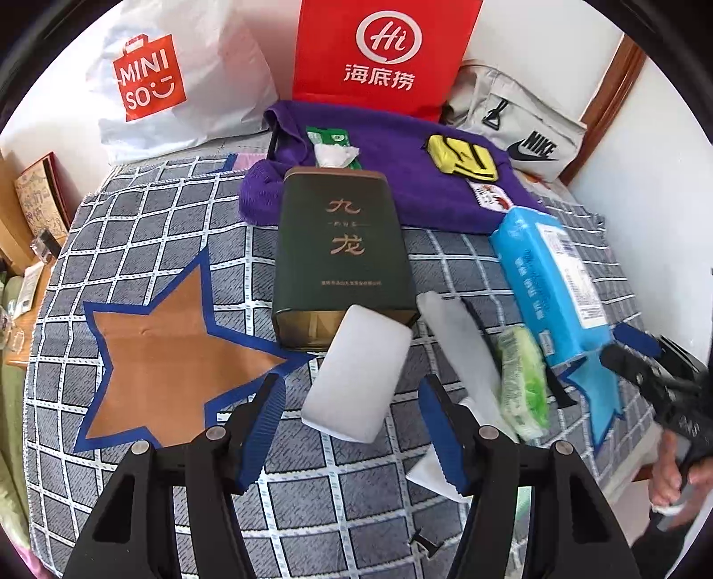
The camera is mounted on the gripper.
Camera-to-grey blanket @ <147, 232> range?
1. 9.4 cm
2. 6.4 cm
3. 20.0 cm
4. 13.7 cm
Answer: 3
How far does the camera sit from the white sponge block @ <356, 379>?
1. 11.2 cm
2. 2.5 cm
3. 5.3 cm
Answer: 1
What's the camera depth reading for the spot at pixel <201, 264>?
1. 8.6 cm
2. 5.6 cm
3. 13.0 cm
4. 19.7 cm
Answer: 4
If you measured from the camera, would the spot at pixel <522, 425> or the blue tissue pack @ <553, 280> be closer?
1. the spot at pixel <522, 425>
2. the blue tissue pack @ <553, 280>
Answer: 1
What's the depth of the green-and-white packet @ <524, 379> in this frame?
1. 7.0 cm
2. 14.7 cm
Answer: 2
The dark green tin box @ <343, 254>: how much farther than the spot at pixel <497, 498>?
1. 16.6 cm
2. 27.2 cm
3. 10.1 cm
Answer: 3
does the spot at pixel <136, 288> sit closer to the lens than the purple towel @ <401, 177> does
1. No
2. Yes
Answer: 2
